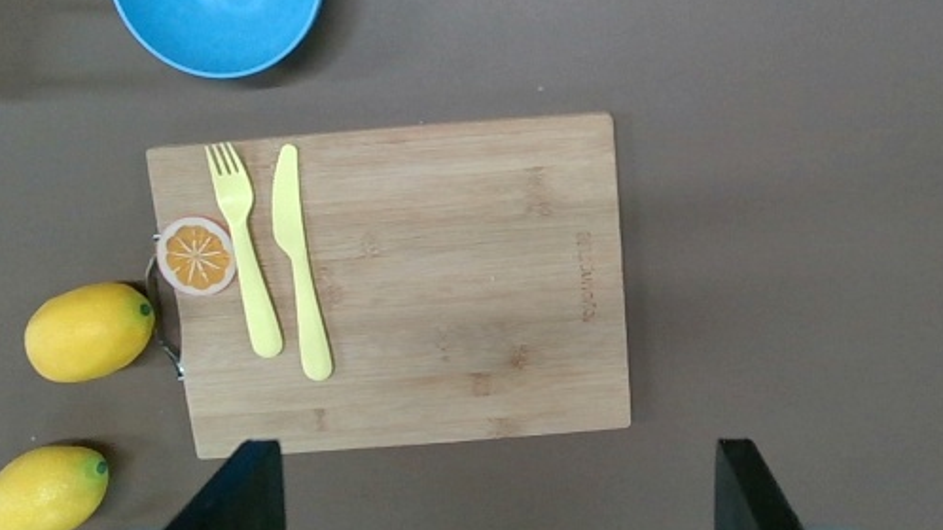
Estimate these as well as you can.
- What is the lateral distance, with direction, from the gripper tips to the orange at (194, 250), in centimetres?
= 24.3 to the left
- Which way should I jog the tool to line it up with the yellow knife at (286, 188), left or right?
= left
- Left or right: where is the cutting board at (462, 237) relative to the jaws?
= left
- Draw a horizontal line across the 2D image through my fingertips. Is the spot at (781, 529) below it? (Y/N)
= Y
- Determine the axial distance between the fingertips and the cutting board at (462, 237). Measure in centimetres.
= 36.2
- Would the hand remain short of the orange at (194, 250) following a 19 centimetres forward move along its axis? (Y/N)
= Y
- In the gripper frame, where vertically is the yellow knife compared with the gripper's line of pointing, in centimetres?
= 2.4 up
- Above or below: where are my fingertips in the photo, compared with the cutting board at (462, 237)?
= below
